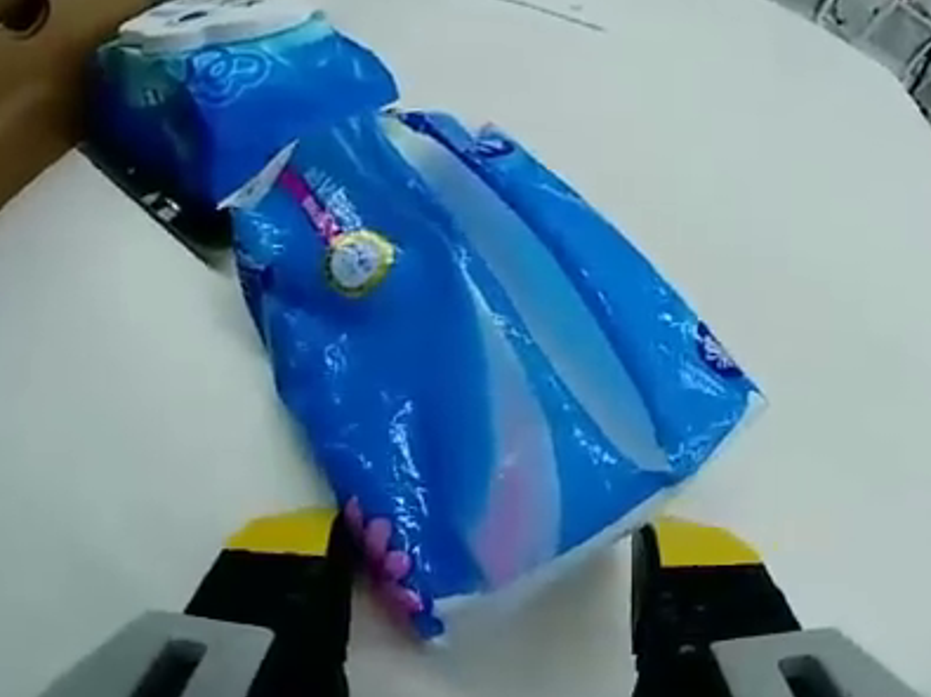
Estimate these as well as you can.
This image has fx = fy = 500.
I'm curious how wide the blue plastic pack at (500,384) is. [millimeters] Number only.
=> 85
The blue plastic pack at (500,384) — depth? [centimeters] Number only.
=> 9.1
